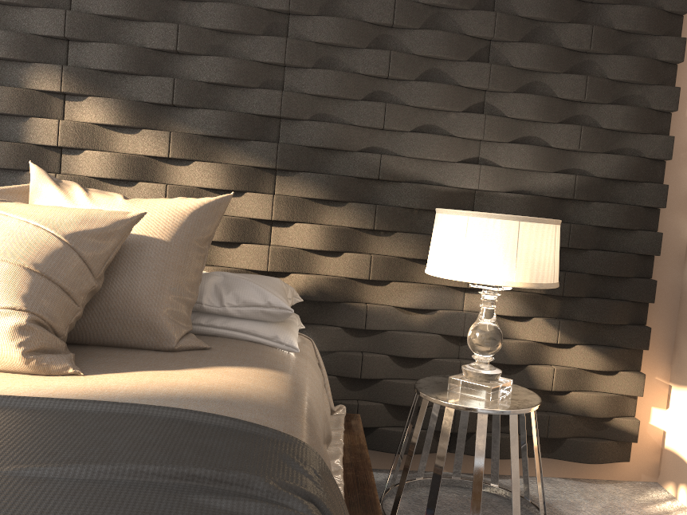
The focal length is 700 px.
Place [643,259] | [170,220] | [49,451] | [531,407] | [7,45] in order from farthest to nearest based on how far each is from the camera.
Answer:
1. [643,259]
2. [7,45]
3. [531,407]
4. [170,220]
5. [49,451]

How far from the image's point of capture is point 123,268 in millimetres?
2036

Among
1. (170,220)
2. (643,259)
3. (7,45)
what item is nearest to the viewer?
(170,220)

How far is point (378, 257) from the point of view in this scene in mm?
2770

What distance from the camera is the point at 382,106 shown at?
107 inches

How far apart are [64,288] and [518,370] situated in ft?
5.95

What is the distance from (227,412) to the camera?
5.19 feet

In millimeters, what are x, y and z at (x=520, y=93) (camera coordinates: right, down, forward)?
(705, -654, 2751)

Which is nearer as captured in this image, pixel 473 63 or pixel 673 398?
pixel 473 63

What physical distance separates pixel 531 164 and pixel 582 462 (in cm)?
126

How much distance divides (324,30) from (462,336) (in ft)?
4.30

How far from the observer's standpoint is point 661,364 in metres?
2.96

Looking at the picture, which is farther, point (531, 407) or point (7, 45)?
point (7, 45)

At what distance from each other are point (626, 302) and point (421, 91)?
1215 mm

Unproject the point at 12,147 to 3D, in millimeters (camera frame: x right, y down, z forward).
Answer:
(-1210, -403, 2674)

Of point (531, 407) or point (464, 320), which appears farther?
point (464, 320)

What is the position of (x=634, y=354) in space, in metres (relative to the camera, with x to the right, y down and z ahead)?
(1.23, 0.41, 2.89)

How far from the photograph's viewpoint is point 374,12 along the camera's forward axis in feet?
8.86

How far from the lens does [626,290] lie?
2.85m

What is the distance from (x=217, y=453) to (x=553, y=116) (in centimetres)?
204

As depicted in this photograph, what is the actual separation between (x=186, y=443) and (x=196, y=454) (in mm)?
46

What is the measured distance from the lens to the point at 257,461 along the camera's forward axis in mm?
1298

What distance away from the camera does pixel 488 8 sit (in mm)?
2750
